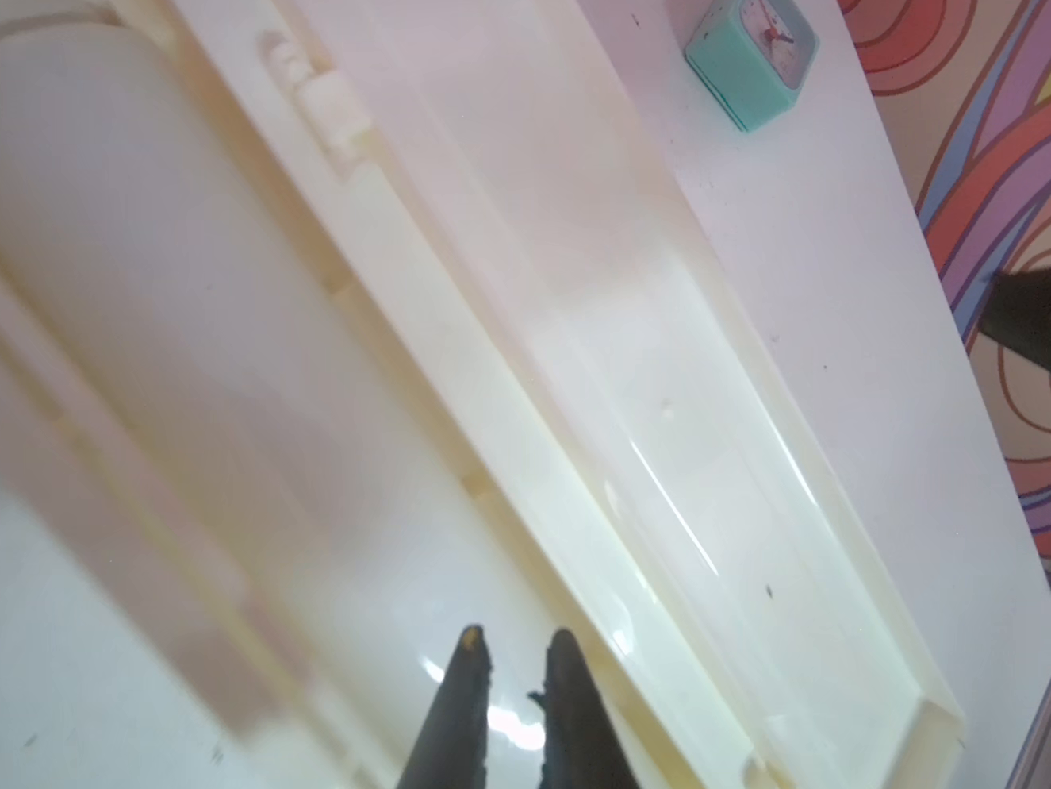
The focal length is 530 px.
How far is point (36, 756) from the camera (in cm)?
13.8
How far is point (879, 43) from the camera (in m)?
0.412
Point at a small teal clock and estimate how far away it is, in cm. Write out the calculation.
Pixel: (753, 46)
Opposite edges: (705, 86), (801, 12)
Apparent size = √((801 − 705)² + (86 − 12)²) = 121 px
Actual size ≈ 6.8 cm
Depth = focal length × actual size / apparent size = 530 × 6.8 / 121 = 29.8 cm
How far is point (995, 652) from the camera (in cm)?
36.9
